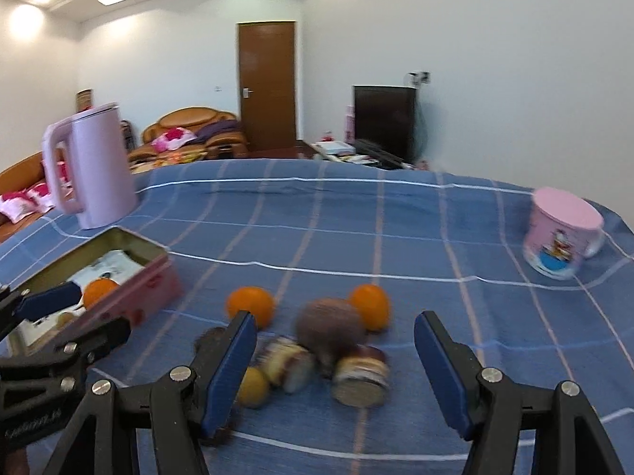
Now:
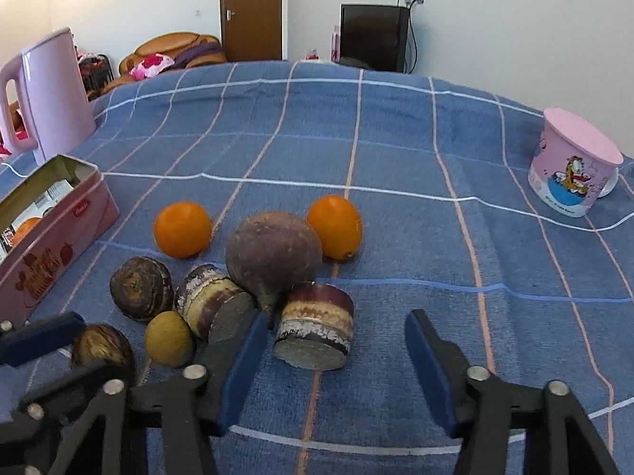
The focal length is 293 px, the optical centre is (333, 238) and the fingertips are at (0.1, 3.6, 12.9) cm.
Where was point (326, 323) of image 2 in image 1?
[372, 371]
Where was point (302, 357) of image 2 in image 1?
[353, 396]
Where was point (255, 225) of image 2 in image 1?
[320, 307]
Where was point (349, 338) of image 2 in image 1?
[388, 381]
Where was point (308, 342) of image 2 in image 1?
[361, 384]
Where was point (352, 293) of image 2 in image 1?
[386, 352]
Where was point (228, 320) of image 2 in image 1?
[298, 373]
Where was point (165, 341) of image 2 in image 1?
[251, 389]
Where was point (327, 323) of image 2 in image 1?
[373, 370]
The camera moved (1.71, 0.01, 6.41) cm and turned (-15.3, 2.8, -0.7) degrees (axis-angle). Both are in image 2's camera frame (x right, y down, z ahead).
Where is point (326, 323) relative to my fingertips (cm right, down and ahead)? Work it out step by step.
Match in image 1: (372, 371)
Lens distortion: too large to triangulate
Depth: about 11.5 cm
Right of the camera = (x - centre x) * depth / focal length = (326 - 333) * 11.5 / 293 = -0.3 cm
Down from the camera = (y - centre y) * depth / focal length = (323 - 238) * 11.5 / 293 = 3.3 cm
Offset = (right, down, depth) - fingertips = (-0.3, 3.3, 11.5) - (0.1, 3.6, 12.9) = (-0.4, -0.3, -1.4) cm
Between the fingers? yes
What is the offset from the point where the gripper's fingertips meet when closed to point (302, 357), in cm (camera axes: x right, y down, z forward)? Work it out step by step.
Match in image 1: (353, 396)
Lens distortion: too large to triangulate
Depth: about 12.0 cm
Right of the camera: about -1.4 cm
Down from the camera: about 5.2 cm
Offset = (right, down, depth) - fingertips = (-1.4, 5.2, 12.0) - (0.1, 3.6, 12.9) = (-1.5, 1.6, -0.9) cm
Between the fingers? maybe
